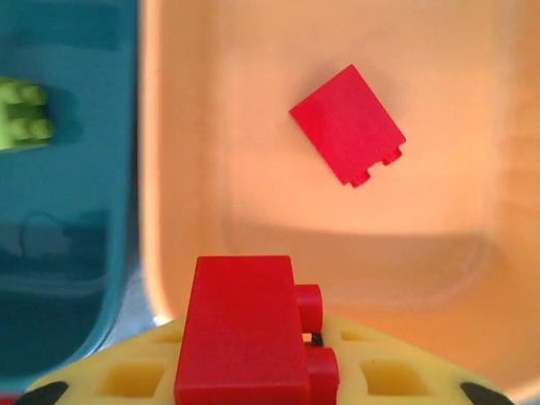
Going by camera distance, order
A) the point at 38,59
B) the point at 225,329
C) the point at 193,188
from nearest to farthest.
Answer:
the point at 225,329
the point at 193,188
the point at 38,59

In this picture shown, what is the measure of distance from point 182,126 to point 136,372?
0.108 meters

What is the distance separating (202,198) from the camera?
0.190 m

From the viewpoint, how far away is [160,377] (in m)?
0.069

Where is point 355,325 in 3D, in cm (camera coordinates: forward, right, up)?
(8.3, 1.7, -2.5)

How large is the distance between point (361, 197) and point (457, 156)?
49 millimetres

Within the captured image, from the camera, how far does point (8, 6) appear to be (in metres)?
0.192

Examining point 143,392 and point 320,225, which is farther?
point 320,225

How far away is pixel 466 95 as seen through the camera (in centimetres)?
18.9

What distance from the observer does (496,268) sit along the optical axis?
195 millimetres

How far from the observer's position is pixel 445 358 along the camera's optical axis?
0.561 ft

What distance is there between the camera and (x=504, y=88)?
0.187m

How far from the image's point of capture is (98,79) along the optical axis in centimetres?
19.6

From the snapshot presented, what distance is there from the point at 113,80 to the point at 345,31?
0.114 m

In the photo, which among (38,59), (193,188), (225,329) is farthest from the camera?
(38,59)

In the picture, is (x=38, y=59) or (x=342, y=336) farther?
(x=38, y=59)

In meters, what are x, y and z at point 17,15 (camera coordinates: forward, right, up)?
(0.192, -0.124, 0.092)

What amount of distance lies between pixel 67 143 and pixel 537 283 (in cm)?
22.3

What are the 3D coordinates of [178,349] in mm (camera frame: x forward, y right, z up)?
(73, -16, -26)

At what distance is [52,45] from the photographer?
0.194 meters

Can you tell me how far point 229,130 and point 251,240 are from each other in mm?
55

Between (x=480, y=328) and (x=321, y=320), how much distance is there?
133mm

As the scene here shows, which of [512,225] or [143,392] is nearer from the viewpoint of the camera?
[143,392]
